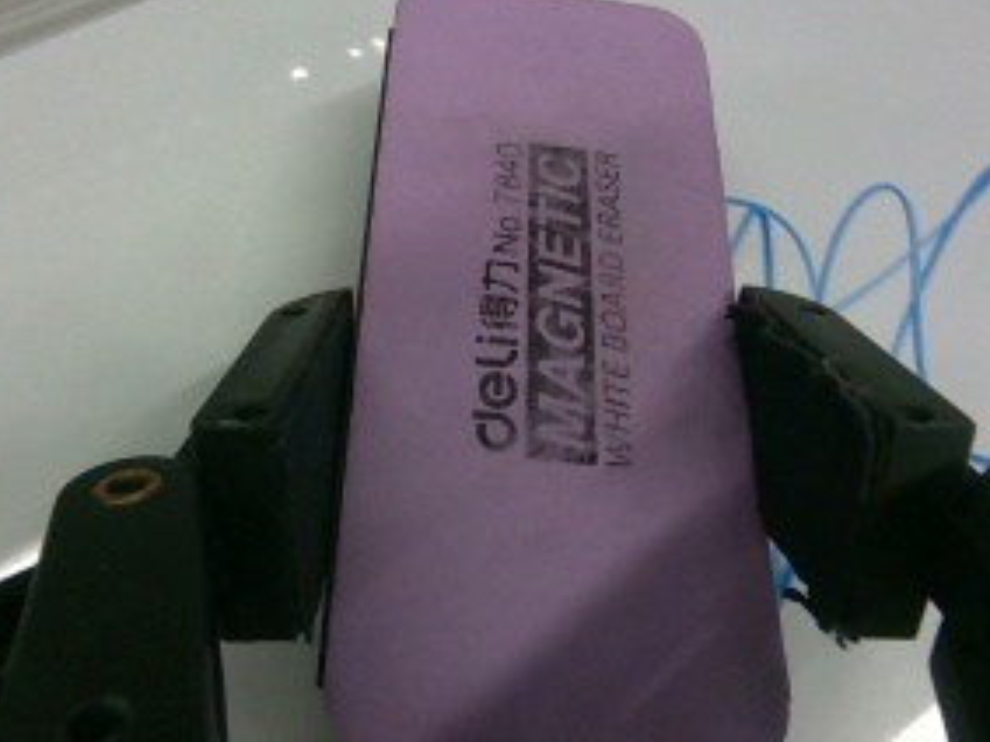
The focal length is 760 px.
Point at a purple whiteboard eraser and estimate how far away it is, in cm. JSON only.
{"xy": [557, 596], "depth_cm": 7.8}
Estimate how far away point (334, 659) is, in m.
0.074
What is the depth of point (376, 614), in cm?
7.5
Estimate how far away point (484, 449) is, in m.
0.082
